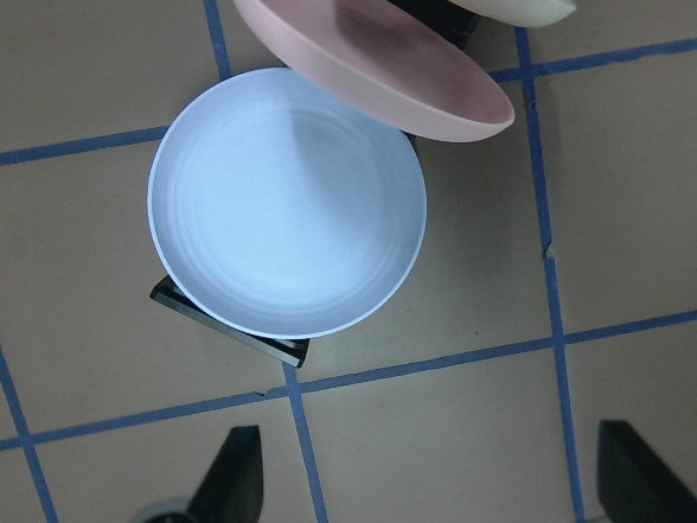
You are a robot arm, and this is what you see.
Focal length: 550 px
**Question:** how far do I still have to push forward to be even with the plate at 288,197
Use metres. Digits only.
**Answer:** 0.285

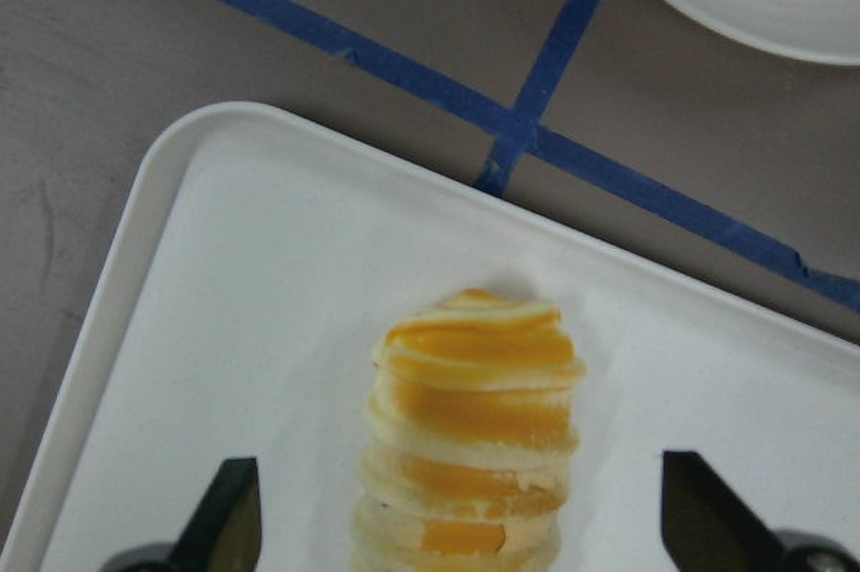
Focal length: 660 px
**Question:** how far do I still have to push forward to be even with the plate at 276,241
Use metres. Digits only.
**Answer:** 0.066

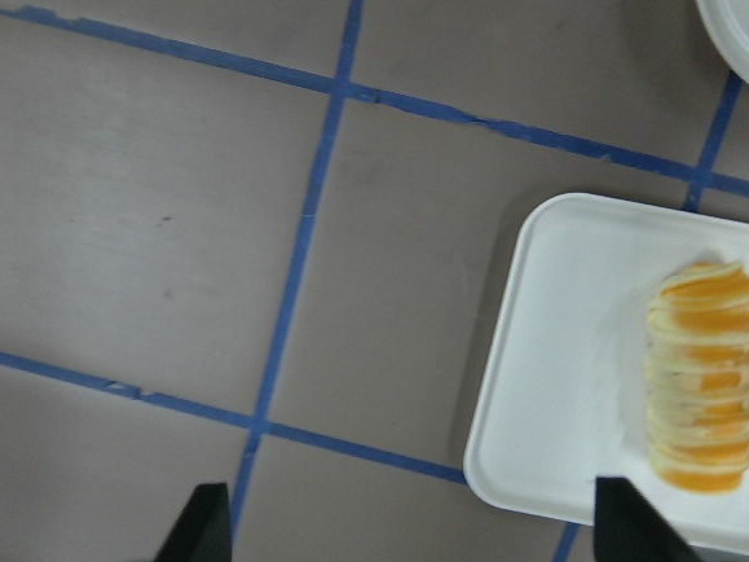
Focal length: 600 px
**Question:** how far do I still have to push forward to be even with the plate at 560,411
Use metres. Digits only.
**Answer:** 0.250

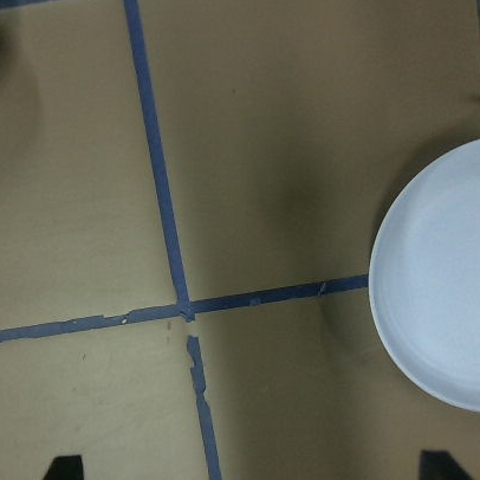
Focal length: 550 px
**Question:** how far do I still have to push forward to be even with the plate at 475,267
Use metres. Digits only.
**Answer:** 0.255

